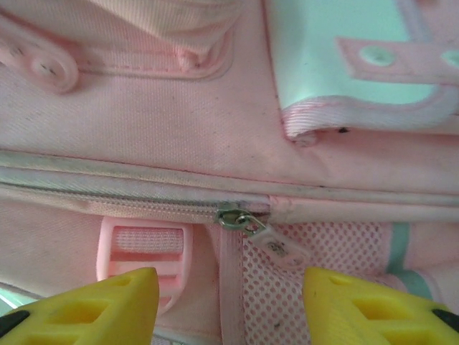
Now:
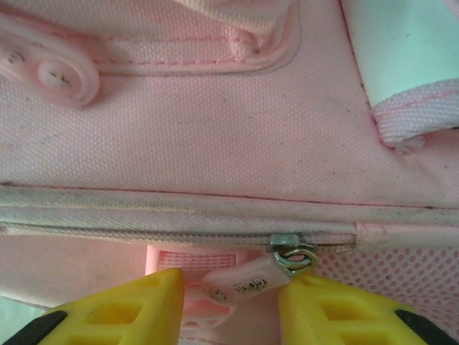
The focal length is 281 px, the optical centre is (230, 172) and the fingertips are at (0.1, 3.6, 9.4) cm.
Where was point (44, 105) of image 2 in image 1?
[31, 91]
